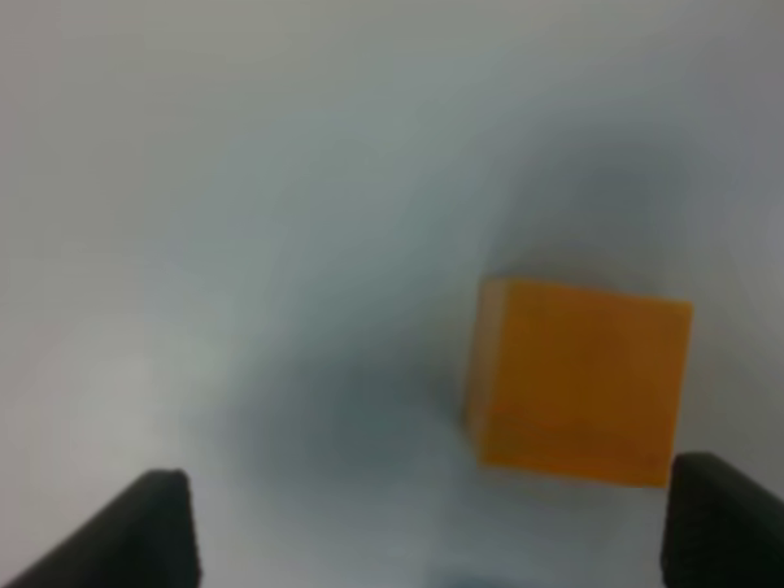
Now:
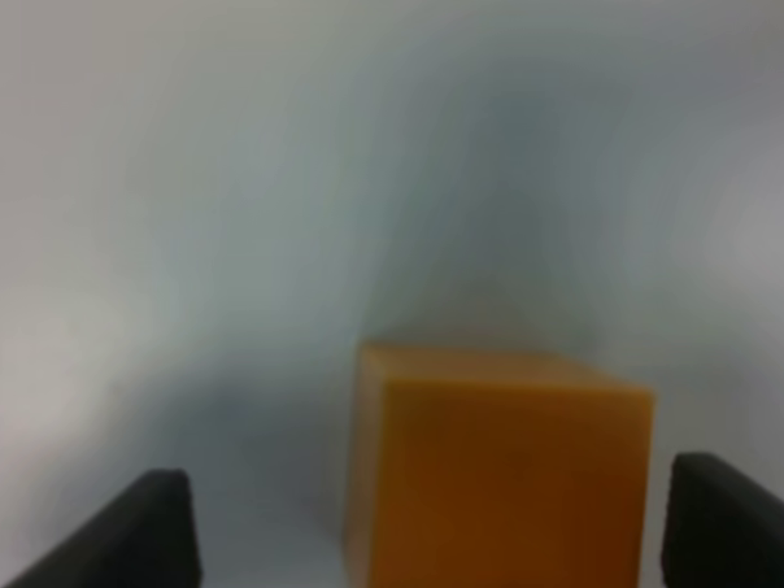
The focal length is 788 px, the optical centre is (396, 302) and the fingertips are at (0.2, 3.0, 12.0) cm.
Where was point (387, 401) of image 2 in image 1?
[509, 295]
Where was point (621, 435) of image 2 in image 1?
[667, 332]
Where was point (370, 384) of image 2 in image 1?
[493, 296]
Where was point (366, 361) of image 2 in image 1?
[486, 287]
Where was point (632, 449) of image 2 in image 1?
[675, 342]
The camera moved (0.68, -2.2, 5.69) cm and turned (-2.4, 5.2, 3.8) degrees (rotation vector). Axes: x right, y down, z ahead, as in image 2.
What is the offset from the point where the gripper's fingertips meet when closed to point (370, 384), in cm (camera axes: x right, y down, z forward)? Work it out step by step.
Same point in image 1: (493, 296)
Lens distortion: small
Without the rotation = (493, 296) rotated by (2.4, -5.2, -3.8) degrees = (419, 259)
Shift in y = 259 − 384 = -125 px
Pixels from centre = 259 − 302 = -43 px
Depth = (focal length × move down − pixels from centre × move ahead) / shift = (788 × (-2.2) − (-43) × 5.69) / (-125) = (-1733.6 − (-244.67)) / (-125) = -1488.93 / (-125) = 11.9 cm
Right of the camera = (x − centre x) × depth / focal length = (370 − 396) × 11.9 / 788 = -0.4 cm
Down from the camera = (y − centre y) × depth / focal length = (384 − 302) × 11.9 / 788 = 1.2 cm
From the fingertips = (right, down, depth) − fingertips = (-0.4, 1.2, 11.9) − (0.2, 3.0, 12.0) = (-0.6, -1.8, -0.1) cm
Would closing now pinch that exact spot? maybe
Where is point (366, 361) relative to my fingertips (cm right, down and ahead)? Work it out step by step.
Same point in image 1: (486, 287)
Lens distortion: small
Without the rotation = (486, 287) rotated by (2.4, -5.2, -3.8) degrees = (412, 251)
Shift in y = 251 − 361 = -110 px
Pixels from centre = 251 − 302 = -51 px
Depth = (focal length × move down − pixels from centre × move ahead) / shift = (788 × (-2.2) − (-51) × 5.69) / (-110) = (-1733.6 − (-290.19)) / (-110) = -1443.41 / (-110) = 13.1 cm
Right of the camera = (x − centre x) × depth / focal length = (366 − 396) × 13.1 / 788 = -0.5 cm
Down from the camera = (y − centre y) × depth / focal length = (361 − 302) × 13.1 / 788 = 1.0 cm
From the fingertips = (right, down, depth) − fingertips = (-0.5, 1.0, 13.1) − (0.2, 3.0, 12.0) = (-0.7, -2.0, 1.1) cm
Would closing now pinch that exact spot? no
